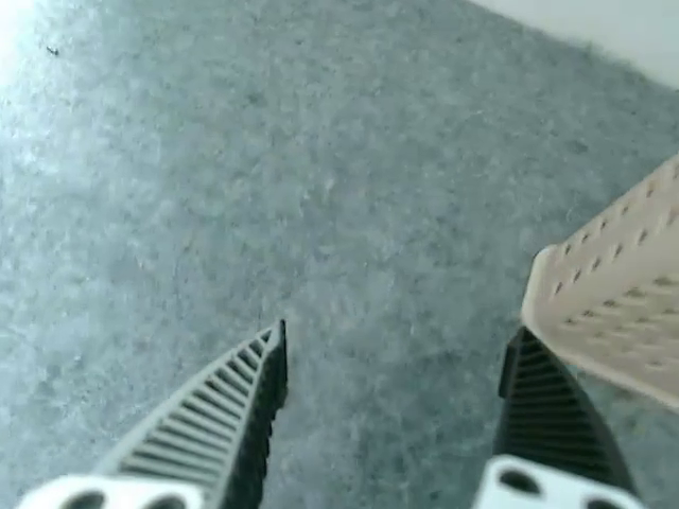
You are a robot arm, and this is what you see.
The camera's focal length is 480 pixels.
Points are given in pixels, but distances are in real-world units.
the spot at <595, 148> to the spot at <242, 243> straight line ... 9.9 inches
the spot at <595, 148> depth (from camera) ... 13.2 inches
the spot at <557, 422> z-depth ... 3.6 inches
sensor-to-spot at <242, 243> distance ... 10.4 inches
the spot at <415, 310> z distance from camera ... 10.4 inches
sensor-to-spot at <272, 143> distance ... 11.4 inches
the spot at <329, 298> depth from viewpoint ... 10.2 inches
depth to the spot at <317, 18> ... 12.8 inches
